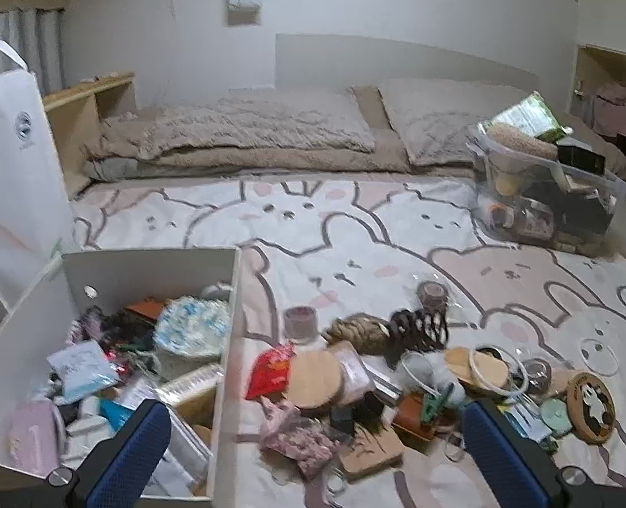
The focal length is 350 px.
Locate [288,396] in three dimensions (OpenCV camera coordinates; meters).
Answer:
(-0.025, 0.143, 0.334)

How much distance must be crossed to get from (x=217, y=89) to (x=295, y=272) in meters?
0.998

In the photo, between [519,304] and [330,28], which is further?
[330,28]

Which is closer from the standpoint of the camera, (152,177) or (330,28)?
(152,177)

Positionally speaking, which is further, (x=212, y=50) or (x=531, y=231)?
(x=212, y=50)

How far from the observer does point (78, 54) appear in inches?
40.23

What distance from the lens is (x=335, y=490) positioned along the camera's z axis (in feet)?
0.866

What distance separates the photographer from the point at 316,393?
1.073ft

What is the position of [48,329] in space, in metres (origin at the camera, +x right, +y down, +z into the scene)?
(-0.339, 0.083, 0.346)

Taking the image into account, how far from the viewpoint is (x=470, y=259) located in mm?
611

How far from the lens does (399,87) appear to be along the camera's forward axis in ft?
3.709

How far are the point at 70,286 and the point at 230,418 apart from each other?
324 millimetres

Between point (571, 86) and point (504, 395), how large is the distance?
68.06 inches

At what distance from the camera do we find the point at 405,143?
0.998 m

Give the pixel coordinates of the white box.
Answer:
[226, 367]

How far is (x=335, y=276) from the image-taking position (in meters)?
0.555

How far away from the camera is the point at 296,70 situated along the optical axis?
1204 mm

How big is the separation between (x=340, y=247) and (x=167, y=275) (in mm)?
314

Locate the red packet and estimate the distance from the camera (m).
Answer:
(269, 376), 0.359 m
